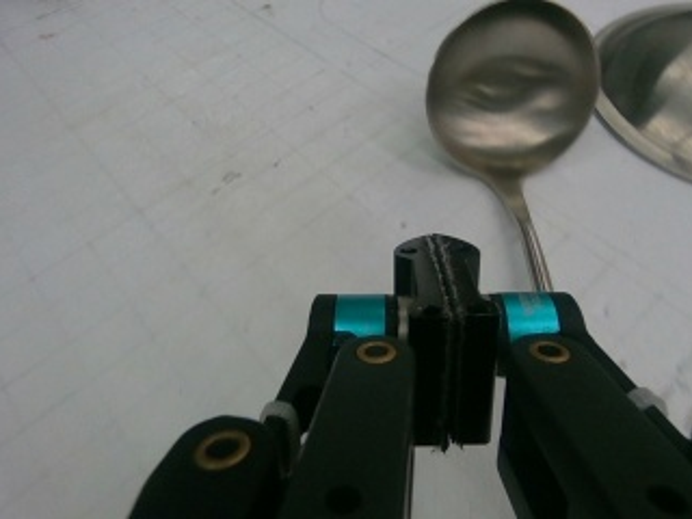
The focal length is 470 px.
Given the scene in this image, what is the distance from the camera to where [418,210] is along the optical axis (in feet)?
0.64

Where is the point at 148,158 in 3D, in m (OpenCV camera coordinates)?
(-0.093, -0.048, 0.231)

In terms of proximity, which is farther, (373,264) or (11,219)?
(11,219)

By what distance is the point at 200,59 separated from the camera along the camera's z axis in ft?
0.90

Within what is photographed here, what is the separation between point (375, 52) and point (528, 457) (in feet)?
0.79

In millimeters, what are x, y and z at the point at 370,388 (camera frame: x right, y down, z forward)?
(3, 17, 61)

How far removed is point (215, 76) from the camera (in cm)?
26.3

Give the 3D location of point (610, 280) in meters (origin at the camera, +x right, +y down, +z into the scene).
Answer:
(0.097, 0.008, 0.165)

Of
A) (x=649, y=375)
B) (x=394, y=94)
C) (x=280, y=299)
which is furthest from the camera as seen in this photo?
(x=394, y=94)

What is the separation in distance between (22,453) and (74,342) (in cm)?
3.8

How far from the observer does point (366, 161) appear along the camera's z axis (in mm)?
213

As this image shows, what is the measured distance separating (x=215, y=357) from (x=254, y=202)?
2.79 inches

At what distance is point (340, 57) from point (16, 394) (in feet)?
0.70

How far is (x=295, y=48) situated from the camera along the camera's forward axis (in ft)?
0.89

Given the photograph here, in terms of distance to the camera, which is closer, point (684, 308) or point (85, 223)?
point (684, 308)

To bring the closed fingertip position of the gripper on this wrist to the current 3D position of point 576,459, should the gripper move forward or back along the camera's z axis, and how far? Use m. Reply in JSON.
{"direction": "back", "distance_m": 0.061}

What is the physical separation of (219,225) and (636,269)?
16.5 centimetres

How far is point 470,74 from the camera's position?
17.8cm

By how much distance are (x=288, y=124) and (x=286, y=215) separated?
0.06 m

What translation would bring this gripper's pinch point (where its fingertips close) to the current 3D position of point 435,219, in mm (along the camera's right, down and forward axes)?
(19, -23, 79)

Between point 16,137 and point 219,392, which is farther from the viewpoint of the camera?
point 16,137

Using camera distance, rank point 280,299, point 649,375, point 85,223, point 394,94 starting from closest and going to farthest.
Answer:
point 649,375
point 280,299
point 85,223
point 394,94

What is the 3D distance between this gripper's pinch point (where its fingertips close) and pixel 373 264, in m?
0.07

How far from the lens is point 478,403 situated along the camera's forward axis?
75 mm

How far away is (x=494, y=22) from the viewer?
0.17m

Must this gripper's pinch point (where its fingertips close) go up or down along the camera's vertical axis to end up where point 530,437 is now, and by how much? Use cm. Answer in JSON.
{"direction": "down", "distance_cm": 1.8}

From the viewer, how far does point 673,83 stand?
0.681 feet
